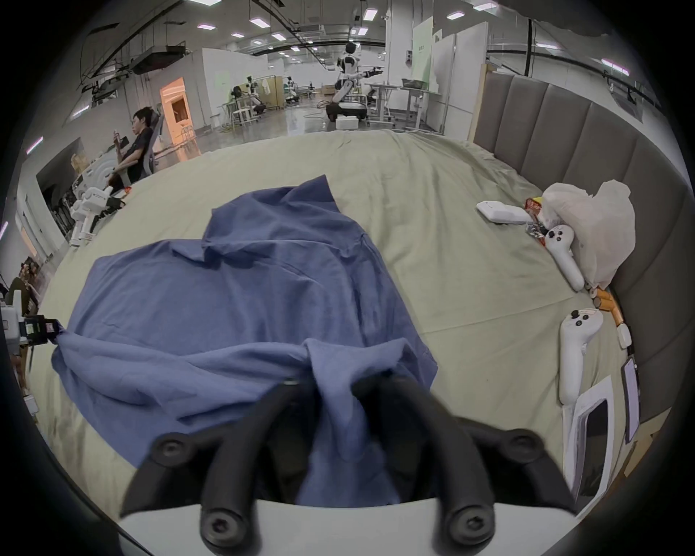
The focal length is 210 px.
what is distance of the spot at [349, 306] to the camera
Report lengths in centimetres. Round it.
18

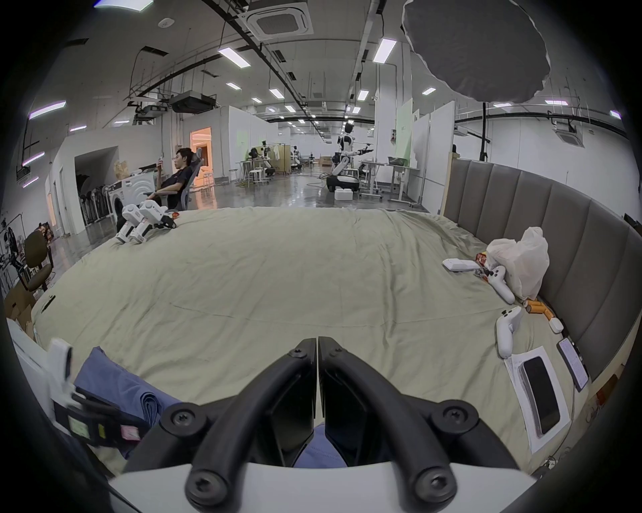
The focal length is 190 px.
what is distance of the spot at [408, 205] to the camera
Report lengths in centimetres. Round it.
330

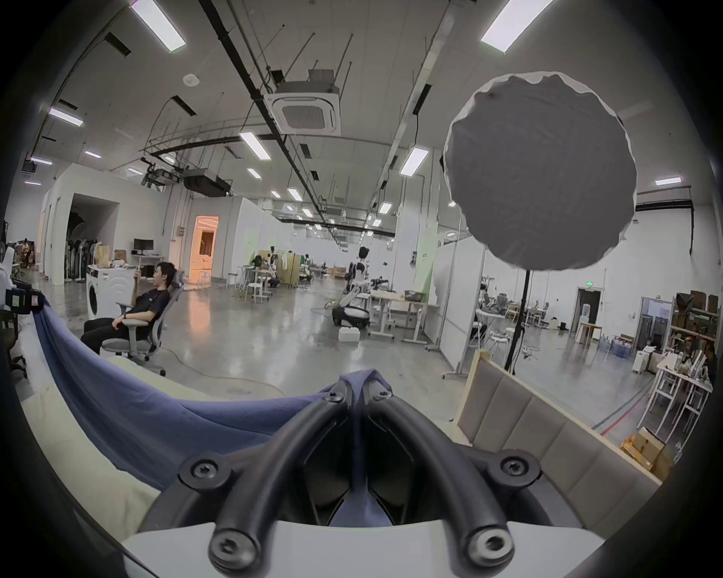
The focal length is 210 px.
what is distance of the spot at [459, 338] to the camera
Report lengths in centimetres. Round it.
252

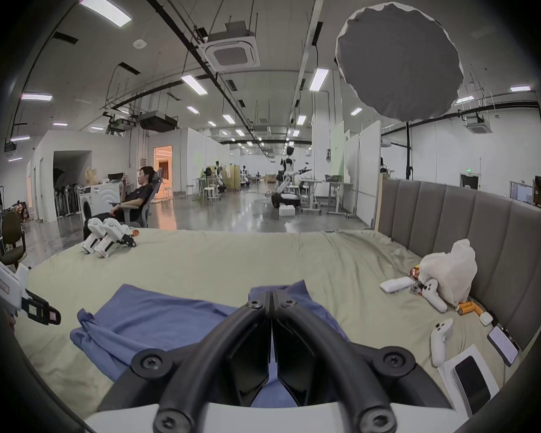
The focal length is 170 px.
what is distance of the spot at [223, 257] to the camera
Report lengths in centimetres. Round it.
68

